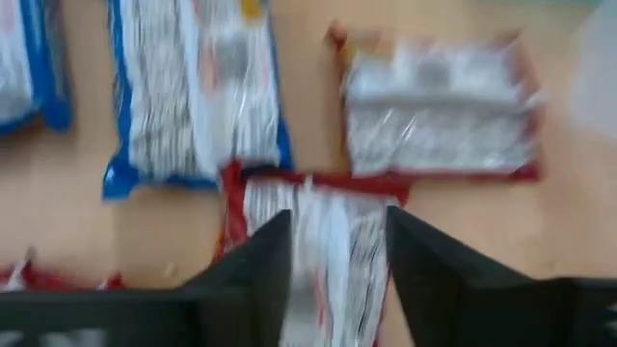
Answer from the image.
Input: How much reach is still needed along the approach axis to get level with the packet at (200,115)?
A. 8.4 cm
B. 17.4 cm
Output: A.
Input: The packet at (200,115), left of the hand or right of it?
A. right
B. left
Output: B.
Input: What up/down adjustment of the end effector, in its own frame, centers it on the packet at (200,115)?
A. up: 2.5 cm
B. down: 2.5 cm
Output: A.
